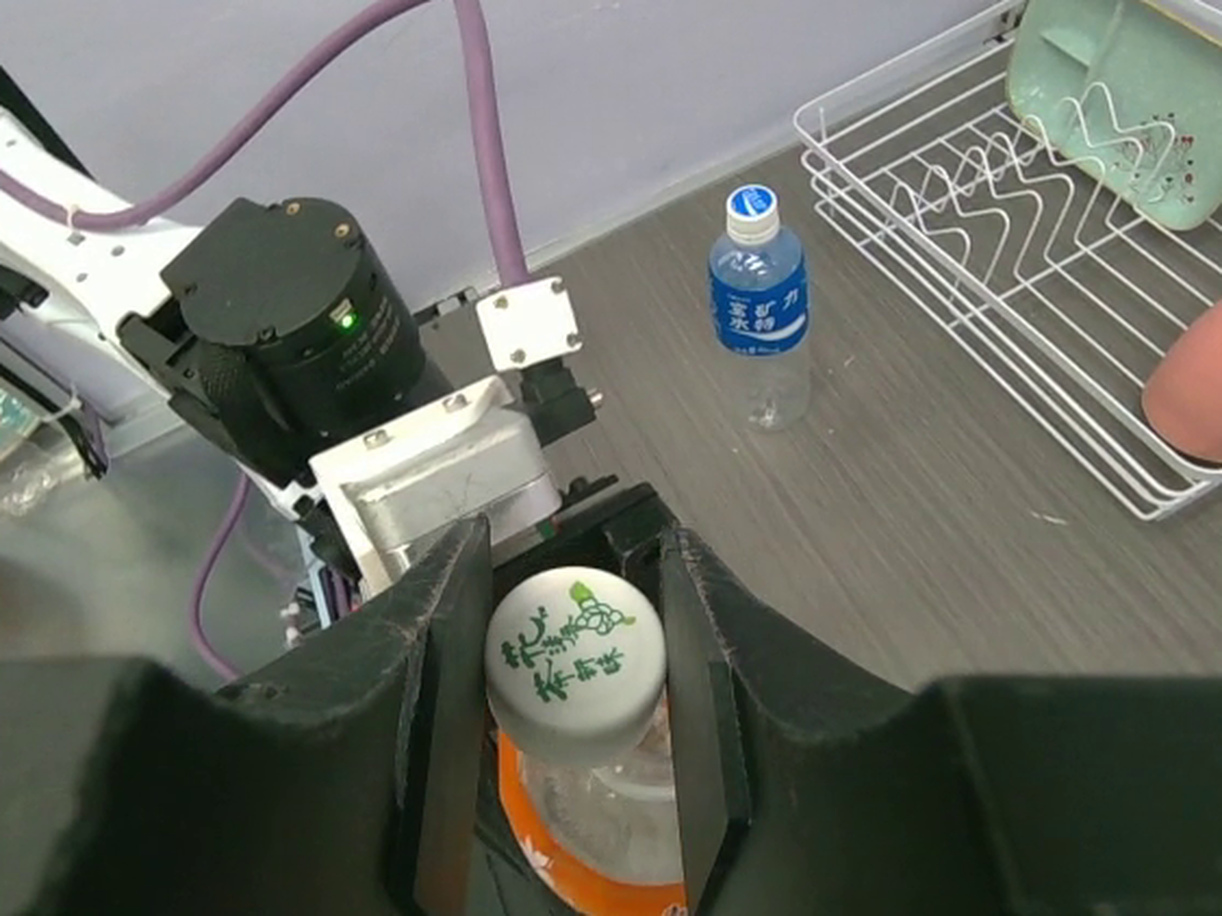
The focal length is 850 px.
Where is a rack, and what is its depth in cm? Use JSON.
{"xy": [1038, 265], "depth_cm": 66.7}
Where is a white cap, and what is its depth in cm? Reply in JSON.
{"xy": [576, 639], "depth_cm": 12.7}
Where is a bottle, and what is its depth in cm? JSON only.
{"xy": [758, 274], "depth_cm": 52.2}
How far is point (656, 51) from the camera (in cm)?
76.2
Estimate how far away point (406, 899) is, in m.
0.072
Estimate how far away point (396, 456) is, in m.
0.185
